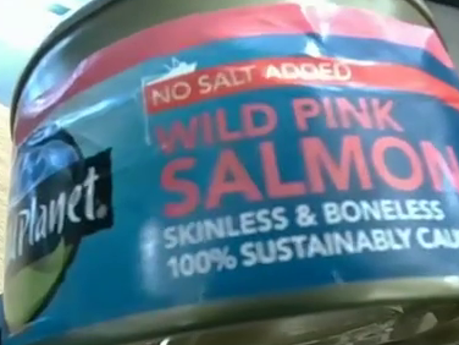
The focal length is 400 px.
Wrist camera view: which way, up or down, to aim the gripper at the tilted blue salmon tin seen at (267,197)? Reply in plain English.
Up from the camera's view.
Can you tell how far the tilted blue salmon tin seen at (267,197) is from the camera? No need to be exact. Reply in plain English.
About 5 centimetres from the camera.
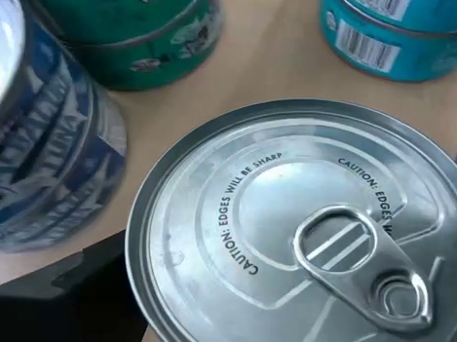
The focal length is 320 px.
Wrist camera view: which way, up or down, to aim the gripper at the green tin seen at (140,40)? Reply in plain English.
Up from the camera's view.
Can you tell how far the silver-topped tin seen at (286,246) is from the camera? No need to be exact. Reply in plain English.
About 8 centimetres from the camera.
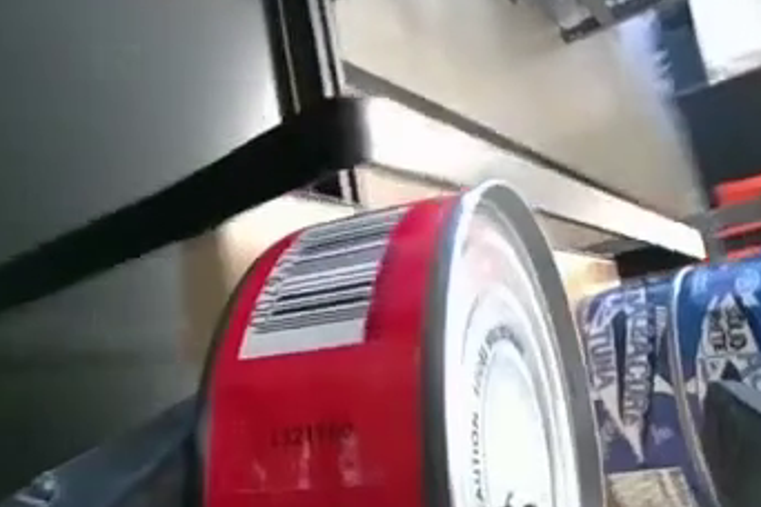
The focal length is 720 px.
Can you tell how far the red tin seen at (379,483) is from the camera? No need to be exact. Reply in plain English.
About 8 centimetres from the camera.
